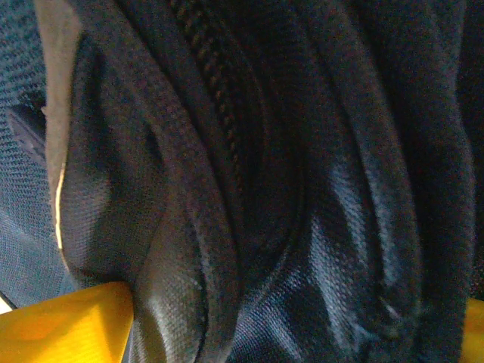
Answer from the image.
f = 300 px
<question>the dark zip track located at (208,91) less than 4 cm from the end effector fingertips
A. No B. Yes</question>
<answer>A</answer>
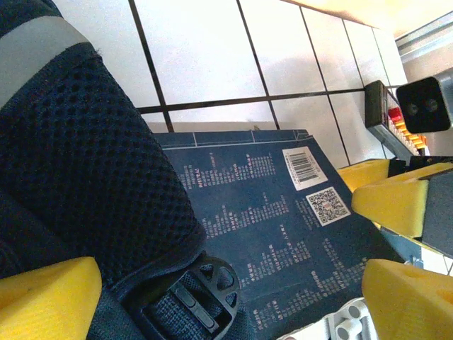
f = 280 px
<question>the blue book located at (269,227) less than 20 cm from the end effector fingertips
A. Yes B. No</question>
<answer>A</answer>
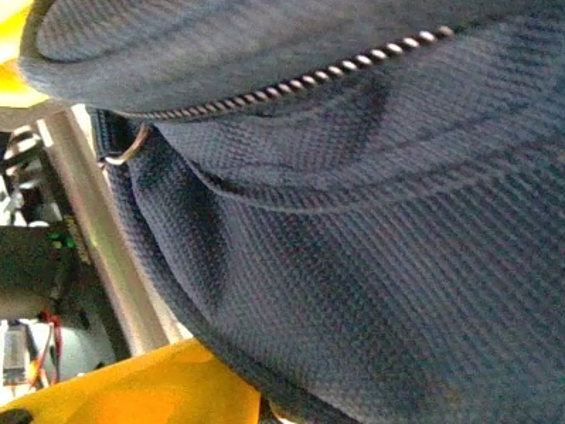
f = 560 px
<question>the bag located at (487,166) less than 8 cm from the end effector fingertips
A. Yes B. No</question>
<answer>A</answer>
